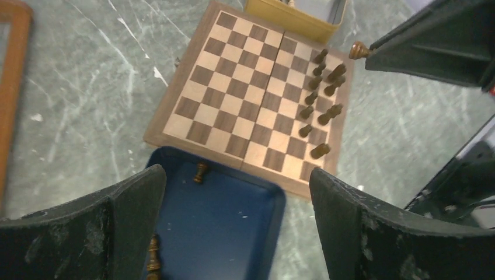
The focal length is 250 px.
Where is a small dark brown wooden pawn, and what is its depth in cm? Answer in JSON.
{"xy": [320, 151], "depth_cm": 37.1}
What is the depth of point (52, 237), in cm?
6.4
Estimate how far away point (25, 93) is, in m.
0.358
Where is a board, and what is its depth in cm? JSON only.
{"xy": [231, 105], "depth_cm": 39.2}
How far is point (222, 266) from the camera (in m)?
0.339
